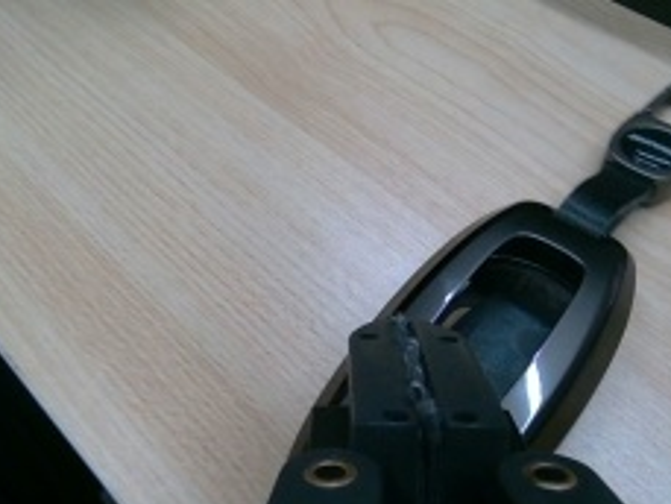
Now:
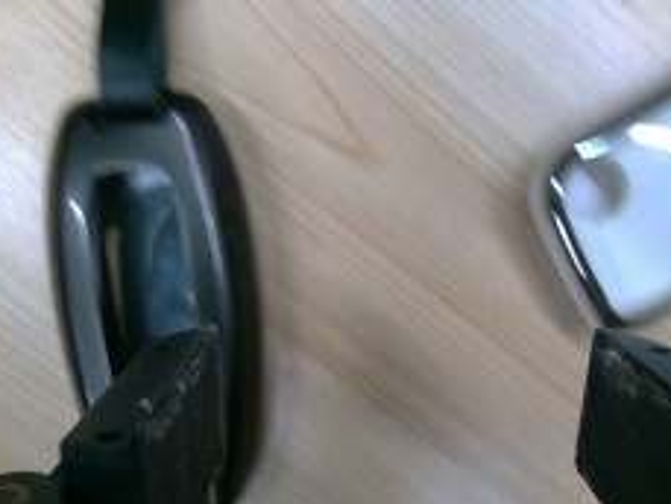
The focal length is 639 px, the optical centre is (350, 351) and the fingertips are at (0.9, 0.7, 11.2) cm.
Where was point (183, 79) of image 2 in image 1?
[629, 240]
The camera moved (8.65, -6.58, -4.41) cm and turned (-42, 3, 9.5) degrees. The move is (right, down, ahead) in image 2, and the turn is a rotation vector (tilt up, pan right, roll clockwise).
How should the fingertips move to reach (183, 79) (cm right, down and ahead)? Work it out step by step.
Same point in image 1: (629, 240)
Lens distortion: small
Corrected for the turn = (629, 240) rotated by (42, -3, -9.5) degrees = (660, -535)
Disparity in y = -535 - 79 = -614 px
Pixels from centre = -535 - 351 = -886 px
Depth = (focal length × move down - pixels from centre × move ahead) / disparity = (639 × (-6.58) - (-886) × (-4.41)) / (-614) = (-4204.62 - 3907.26) / (-614) = -8111.88 / (-614) = 13.2 cm
Right of the camera = (x - centre x) × depth / focal length = (183 - 350) × 13.2 / 639 = -3.4 cm
Down from the camera = (y - centre y) × depth / focal length = (79 - 351) × 13.2 / 639 = -5.6 cm
Offset = (right, down, depth) - fingertips = (-3.4, -5.6, 13.2) - (0.9, 0.7, 11.2) = (-4.3, -6.3, 2.0) cm
Between the fingers? no
